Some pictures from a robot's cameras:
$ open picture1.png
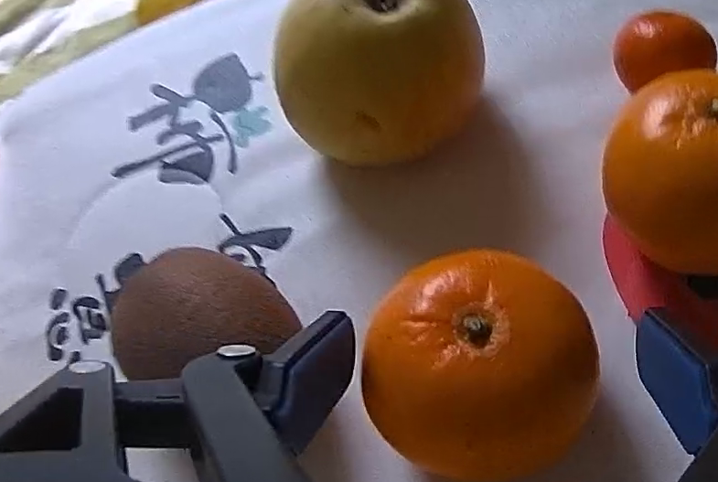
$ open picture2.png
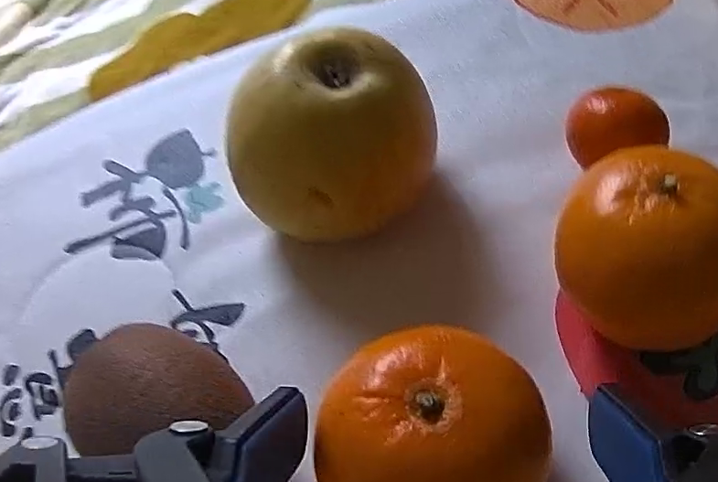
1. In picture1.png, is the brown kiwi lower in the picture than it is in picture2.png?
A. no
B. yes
A. no
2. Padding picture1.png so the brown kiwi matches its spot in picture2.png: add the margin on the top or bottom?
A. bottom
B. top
B. top
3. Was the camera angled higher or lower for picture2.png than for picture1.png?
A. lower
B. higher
B. higher
